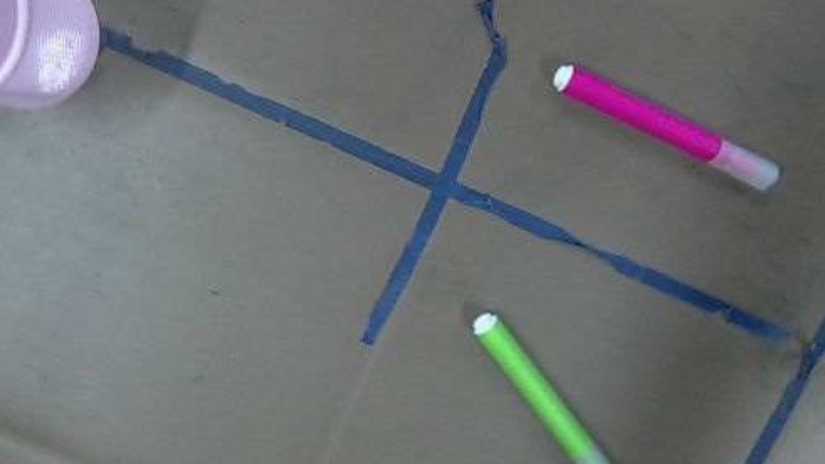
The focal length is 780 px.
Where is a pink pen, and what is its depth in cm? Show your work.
Position in the image: (573, 79)
Edge pixels: (556, 72), (774, 180)
Size in the image = √((774 - 556)² + (180 - 72)²) = 243 px
True size ≈ 13.7 cm
Distance from the camera = focal length × true size / size in the image = 780 × 13.7 / 243 = 44.0 cm
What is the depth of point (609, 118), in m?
0.435
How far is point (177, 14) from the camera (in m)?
0.426
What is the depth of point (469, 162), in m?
0.437
